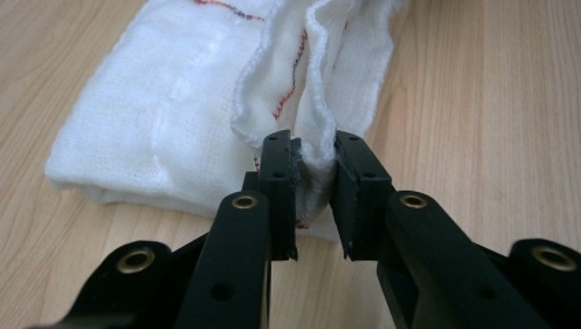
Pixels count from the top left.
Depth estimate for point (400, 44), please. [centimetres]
approx. 16.4 centimetres

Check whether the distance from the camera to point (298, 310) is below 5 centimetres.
no

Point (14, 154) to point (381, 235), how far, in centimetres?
approx. 19.9 centimetres

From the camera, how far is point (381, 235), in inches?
approx. 3.1 inches

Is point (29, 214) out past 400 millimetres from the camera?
no

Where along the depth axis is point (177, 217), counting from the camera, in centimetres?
approx. 13.6 centimetres

